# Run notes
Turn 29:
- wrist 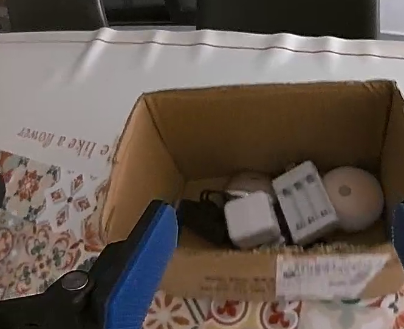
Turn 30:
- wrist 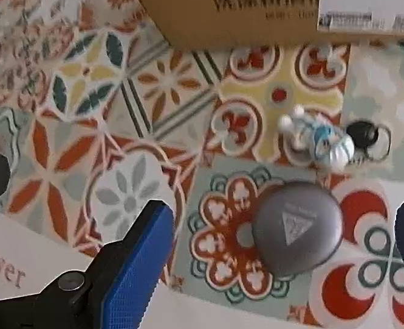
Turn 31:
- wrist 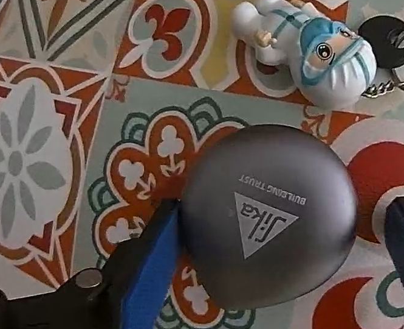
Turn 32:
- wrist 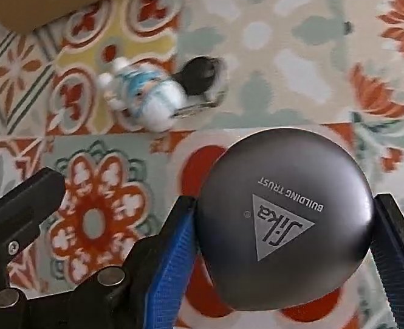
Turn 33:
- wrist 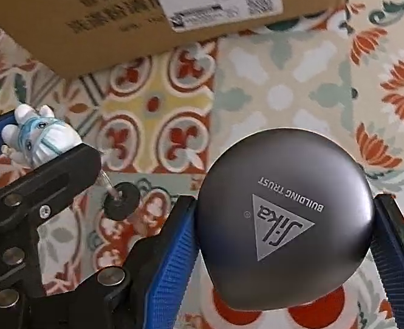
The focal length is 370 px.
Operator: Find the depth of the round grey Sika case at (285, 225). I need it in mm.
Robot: 101 millimetres.
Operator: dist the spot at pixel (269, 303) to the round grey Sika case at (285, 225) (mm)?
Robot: 26 millimetres.
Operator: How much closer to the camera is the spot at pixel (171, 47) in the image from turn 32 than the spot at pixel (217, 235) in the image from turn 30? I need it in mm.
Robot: 46 millimetres.
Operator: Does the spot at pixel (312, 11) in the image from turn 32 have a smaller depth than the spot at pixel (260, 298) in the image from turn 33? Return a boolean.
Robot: False
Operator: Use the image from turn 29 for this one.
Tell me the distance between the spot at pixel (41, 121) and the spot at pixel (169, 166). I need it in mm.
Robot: 317 millimetres.
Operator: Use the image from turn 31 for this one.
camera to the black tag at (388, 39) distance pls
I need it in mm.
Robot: 115 millimetres.
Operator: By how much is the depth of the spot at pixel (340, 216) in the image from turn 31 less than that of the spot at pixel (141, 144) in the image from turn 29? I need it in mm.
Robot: 246 millimetres.
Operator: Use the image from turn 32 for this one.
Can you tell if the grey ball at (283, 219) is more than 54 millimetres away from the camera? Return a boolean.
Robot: True
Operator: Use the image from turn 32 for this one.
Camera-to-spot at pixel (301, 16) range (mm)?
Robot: 178 millimetres.
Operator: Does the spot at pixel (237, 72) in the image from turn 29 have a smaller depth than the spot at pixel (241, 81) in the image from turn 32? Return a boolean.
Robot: False
